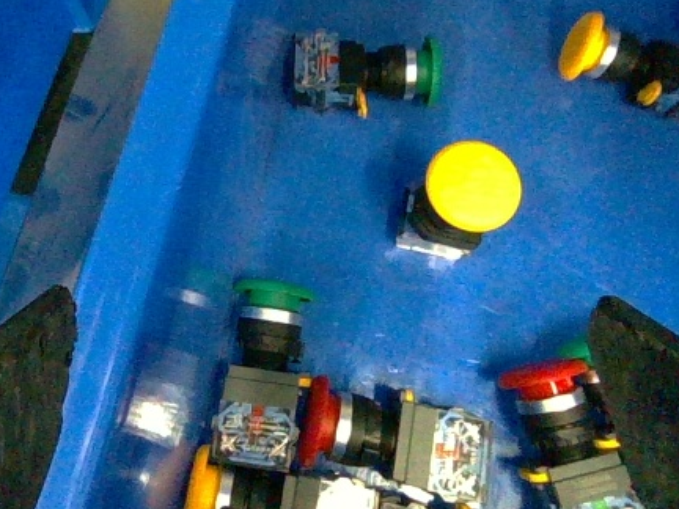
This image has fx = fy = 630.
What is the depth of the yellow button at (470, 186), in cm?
22.5
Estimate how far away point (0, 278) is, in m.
0.282
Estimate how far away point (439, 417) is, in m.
0.240
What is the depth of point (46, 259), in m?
0.289
